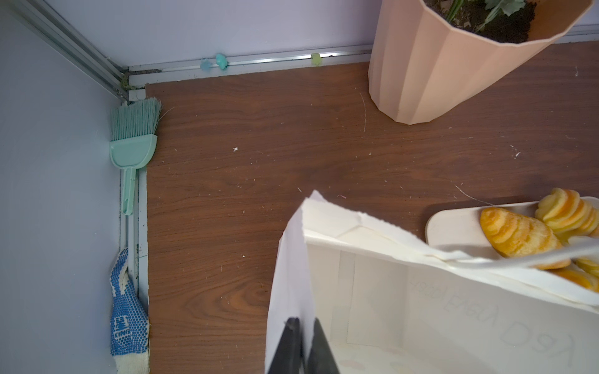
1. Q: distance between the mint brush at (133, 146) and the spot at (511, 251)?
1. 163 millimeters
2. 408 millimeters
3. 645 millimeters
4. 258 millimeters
3
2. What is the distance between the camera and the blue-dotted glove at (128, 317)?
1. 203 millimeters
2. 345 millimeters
2
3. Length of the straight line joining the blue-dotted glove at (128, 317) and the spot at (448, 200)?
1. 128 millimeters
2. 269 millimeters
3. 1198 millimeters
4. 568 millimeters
4
